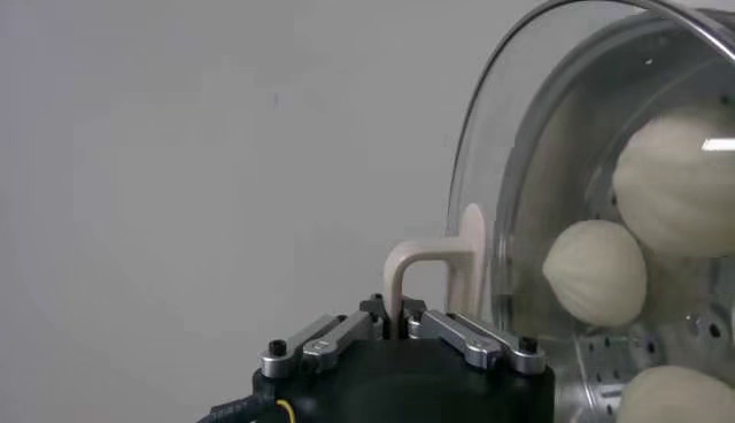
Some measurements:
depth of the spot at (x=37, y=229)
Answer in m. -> 0.521m
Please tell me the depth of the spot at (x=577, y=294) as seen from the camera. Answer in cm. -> 26.5cm
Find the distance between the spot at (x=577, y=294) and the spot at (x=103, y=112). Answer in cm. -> 58.1cm
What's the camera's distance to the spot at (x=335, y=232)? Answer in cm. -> 51.0cm
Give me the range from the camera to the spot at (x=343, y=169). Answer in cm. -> 49.6cm
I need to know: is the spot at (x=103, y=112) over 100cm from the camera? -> no
